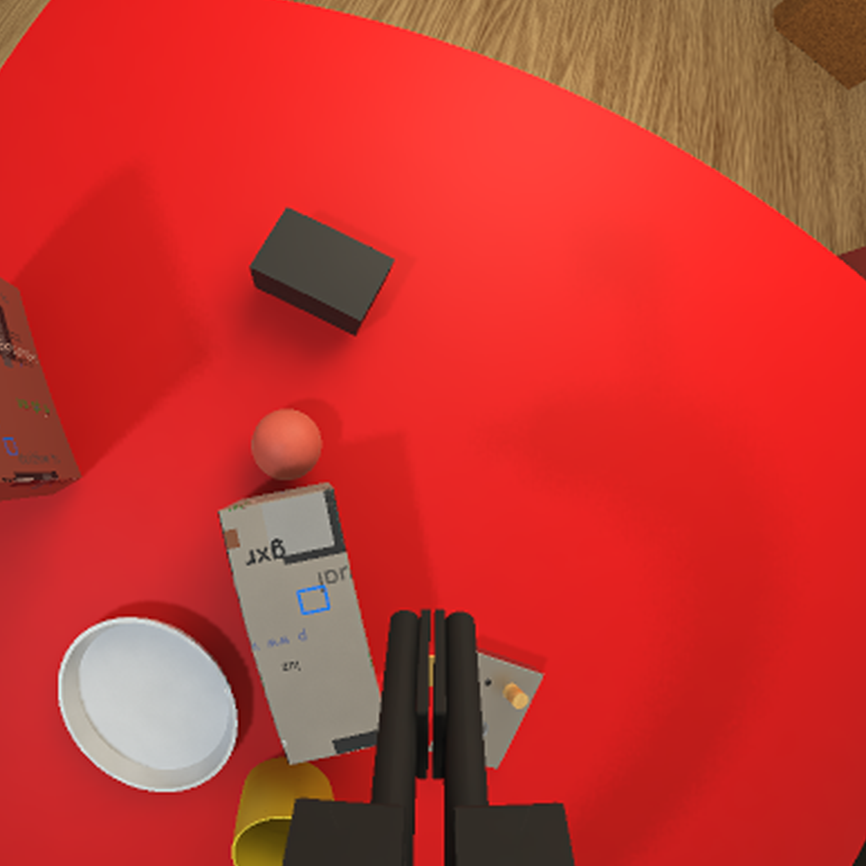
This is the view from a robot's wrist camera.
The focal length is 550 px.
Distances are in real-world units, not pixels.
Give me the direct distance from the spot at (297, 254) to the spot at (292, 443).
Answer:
0.106 meters.
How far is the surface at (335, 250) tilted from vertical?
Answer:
90°.
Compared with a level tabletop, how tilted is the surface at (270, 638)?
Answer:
0°.
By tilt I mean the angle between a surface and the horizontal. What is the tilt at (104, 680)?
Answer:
0°.
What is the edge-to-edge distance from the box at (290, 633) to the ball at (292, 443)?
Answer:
0.006 meters.
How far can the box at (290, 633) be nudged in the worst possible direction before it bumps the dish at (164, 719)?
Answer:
0.032 meters.
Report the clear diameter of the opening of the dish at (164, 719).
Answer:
0.114 meters.
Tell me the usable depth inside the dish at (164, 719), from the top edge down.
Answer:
0.017 meters.
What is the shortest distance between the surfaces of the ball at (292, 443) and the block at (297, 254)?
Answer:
0.058 meters.
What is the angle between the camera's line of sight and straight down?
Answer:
13°.
